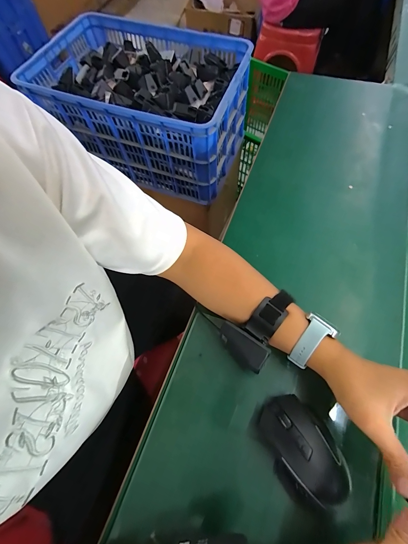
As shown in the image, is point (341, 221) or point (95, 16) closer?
point (341, 221)

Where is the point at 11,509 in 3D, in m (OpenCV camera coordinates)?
(-0.183, 0.227, 0.265)

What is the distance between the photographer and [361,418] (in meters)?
0.249

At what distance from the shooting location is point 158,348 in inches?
26.27

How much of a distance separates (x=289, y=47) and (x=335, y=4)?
26.1 centimetres

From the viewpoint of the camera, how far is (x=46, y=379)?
1.050 feet

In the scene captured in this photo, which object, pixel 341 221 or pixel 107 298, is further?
pixel 341 221

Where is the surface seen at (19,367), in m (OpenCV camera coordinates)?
(-0.199, 0.102, 0.295)

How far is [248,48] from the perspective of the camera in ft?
2.490

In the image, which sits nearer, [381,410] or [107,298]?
[381,410]

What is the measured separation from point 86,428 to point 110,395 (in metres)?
0.049

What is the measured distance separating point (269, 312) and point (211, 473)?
0.810 ft

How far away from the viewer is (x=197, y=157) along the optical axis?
0.715 m

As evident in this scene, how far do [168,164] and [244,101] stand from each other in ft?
1.218

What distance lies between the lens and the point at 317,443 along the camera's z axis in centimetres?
28.4

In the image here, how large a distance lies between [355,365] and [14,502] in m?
0.366

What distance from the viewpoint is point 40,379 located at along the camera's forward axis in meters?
0.314

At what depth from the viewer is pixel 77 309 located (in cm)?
32.9

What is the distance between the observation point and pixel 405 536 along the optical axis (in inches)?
8.10

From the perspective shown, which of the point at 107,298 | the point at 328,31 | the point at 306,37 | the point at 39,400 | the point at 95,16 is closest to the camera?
the point at 39,400

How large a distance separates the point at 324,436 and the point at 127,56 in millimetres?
1137

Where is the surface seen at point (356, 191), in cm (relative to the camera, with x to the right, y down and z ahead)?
(28.5, -15.1, 46.8)

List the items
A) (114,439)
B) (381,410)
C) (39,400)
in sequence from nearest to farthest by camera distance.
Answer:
(381,410) → (39,400) → (114,439)
